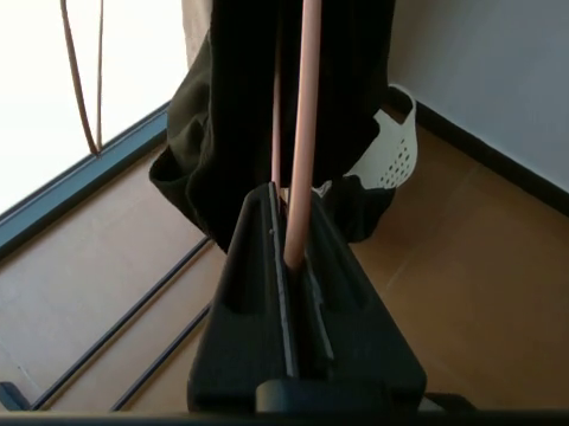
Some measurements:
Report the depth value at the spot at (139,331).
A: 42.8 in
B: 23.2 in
A: 42.8 in
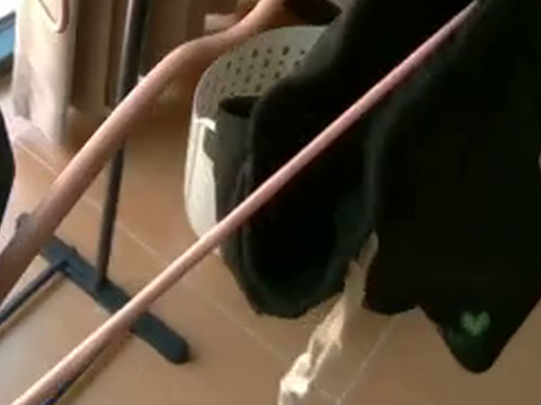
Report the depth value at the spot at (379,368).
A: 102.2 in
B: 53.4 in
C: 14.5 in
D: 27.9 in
B: 53.4 in
